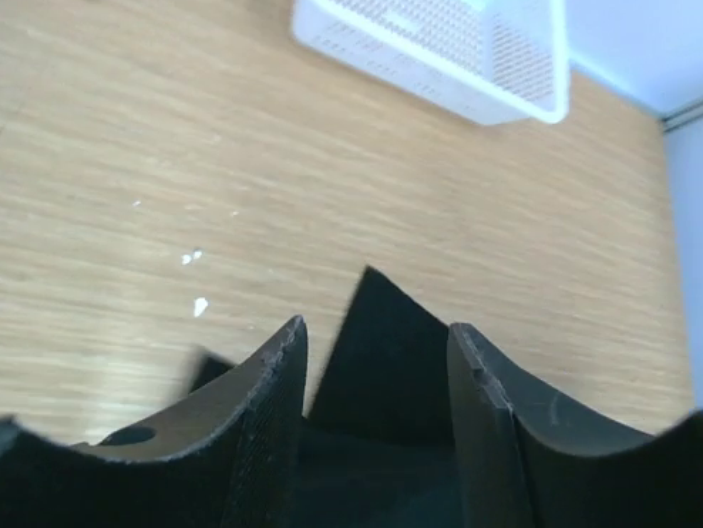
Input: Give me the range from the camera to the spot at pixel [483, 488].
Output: Approx. 9.2 cm
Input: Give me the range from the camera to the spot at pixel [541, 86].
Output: Approx. 65.8 cm
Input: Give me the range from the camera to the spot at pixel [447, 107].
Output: Approx. 66.6 cm
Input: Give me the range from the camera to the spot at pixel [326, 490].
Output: Approx. 48.4 cm
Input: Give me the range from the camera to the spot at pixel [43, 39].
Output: Approx. 46.1 cm
